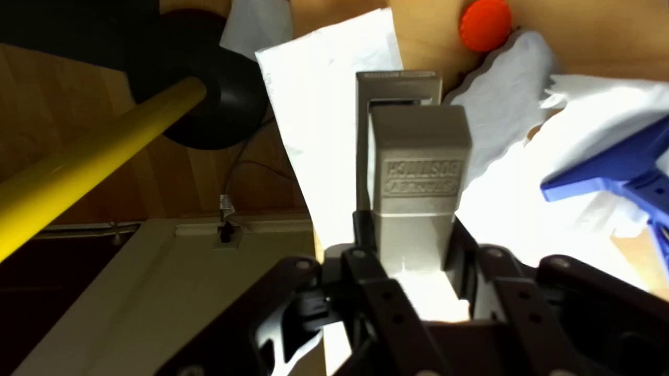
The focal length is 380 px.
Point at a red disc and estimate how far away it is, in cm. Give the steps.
Location: (486, 20)
Edge pixels: (460, 26), (511, 26)
Apparent size = 511 - 460 = 51 px
Physical size ≈ 3.1 cm
Depth = focal length × physical size / apparent size = 380 × 3.1 / 51 = 23.1 cm
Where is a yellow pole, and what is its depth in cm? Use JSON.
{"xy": [47, 187], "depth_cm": 44.4}
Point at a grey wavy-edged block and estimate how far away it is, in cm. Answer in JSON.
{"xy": [498, 94], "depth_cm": 24.1}
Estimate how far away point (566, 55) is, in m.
0.250
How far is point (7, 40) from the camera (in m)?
0.952
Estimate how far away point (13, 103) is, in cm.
103.0
